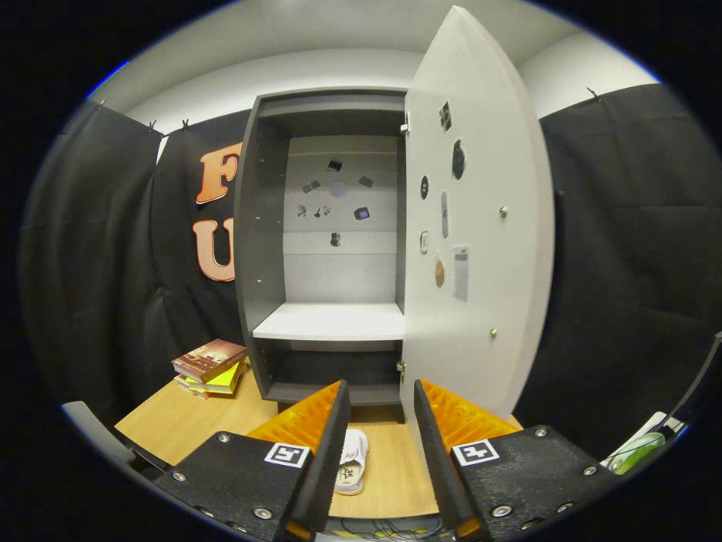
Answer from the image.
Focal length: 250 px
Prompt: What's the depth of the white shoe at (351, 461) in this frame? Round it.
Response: 40 centimetres.

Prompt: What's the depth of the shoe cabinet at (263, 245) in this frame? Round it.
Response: 59 centimetres.

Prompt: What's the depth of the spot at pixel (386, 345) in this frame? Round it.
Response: 78 centimetres.

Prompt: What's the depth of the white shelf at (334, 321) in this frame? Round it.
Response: 58 centimetres.

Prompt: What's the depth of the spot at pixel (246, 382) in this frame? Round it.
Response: 70 centimetres.

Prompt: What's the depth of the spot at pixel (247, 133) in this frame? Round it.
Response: 43 centimetres.

